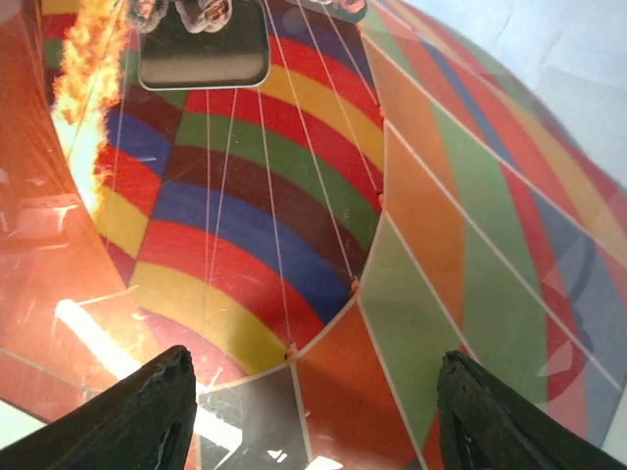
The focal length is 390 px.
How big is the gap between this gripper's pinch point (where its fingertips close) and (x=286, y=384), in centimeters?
1.8

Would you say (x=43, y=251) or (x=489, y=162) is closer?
(x=489, y=162)

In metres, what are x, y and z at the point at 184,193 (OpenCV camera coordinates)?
(-0.038, -0.012, 0.113)

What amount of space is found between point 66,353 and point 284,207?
8.8 centimetres

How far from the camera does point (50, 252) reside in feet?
0.404

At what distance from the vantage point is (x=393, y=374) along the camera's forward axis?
0.336ft

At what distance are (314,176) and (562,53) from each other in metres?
0.069

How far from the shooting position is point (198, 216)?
113 millimetres

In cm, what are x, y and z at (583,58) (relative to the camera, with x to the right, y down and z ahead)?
(6.6, -4.3, 9.3)

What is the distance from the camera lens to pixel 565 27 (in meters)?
0.093

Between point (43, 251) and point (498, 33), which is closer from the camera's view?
point (498, 33)

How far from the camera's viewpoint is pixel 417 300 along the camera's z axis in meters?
0.101

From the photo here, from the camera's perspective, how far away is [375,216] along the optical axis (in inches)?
4.07

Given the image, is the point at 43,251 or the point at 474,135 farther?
the point at 43,251

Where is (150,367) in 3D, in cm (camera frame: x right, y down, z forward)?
(-3.4, 2.8, 7.9)

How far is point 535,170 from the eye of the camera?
9.6 centimetres

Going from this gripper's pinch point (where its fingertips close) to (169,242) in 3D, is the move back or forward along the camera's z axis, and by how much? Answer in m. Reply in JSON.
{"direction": "forward", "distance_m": 0.019}

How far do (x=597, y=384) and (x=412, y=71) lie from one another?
0.092m

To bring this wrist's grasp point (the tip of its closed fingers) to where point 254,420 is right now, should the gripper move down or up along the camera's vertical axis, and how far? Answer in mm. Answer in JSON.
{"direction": "down", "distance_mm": 22}

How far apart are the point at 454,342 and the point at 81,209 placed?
0.118 m

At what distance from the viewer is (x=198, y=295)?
113mm

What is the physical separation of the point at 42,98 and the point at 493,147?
0.137 metres

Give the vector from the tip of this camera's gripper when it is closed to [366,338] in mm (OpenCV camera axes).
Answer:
(13, -4, 8)

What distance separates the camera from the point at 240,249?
0.362ft

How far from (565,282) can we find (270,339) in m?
0.078
